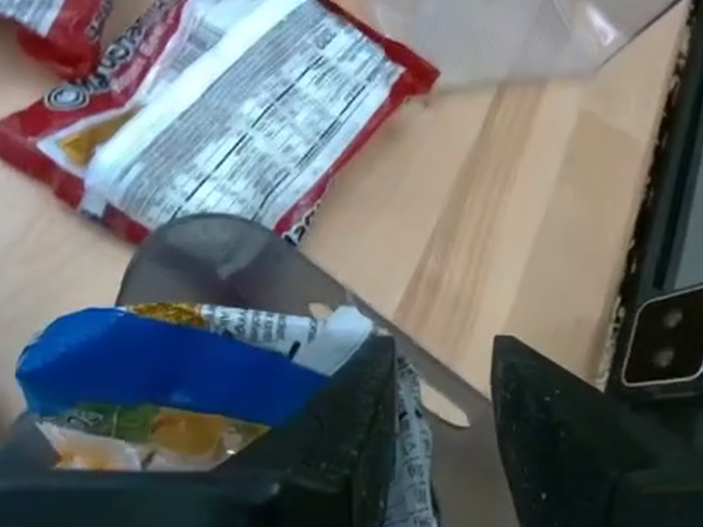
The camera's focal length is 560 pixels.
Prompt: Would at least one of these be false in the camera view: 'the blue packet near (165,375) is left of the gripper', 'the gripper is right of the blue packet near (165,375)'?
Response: No.

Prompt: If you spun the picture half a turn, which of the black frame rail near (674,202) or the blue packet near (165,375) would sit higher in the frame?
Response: The blue packet.

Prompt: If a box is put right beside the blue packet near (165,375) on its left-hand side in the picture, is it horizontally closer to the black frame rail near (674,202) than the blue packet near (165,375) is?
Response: No.

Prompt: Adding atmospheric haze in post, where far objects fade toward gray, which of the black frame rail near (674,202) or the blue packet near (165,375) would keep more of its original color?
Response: The blue packet.

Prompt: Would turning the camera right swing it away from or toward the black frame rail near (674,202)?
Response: Toward.

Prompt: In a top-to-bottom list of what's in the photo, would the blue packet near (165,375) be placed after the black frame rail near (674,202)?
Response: Yes.

